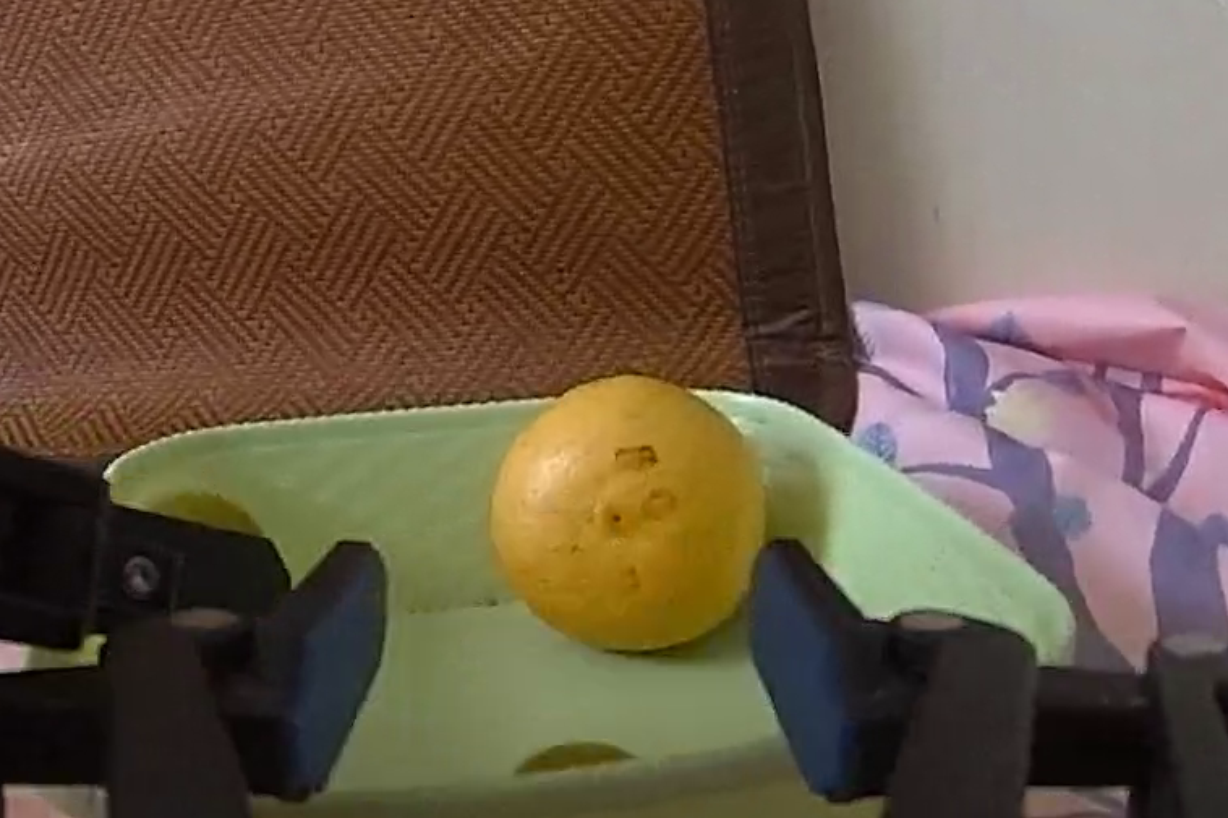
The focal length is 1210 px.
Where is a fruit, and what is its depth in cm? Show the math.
Position in the image: (631, 517)
Opposite edges: (583, 642), (673, 383)
Size in pixels = √((673 - 583)² + (642 - 383)²) = 274 px
Real size ≈ 6.3 cm
Depth = focal length × real size / size in pixels = 1210 × 6.3 / 274 = 27.8 cm
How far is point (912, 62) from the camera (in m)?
0.424
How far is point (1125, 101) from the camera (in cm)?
42.1
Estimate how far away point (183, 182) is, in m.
0.429
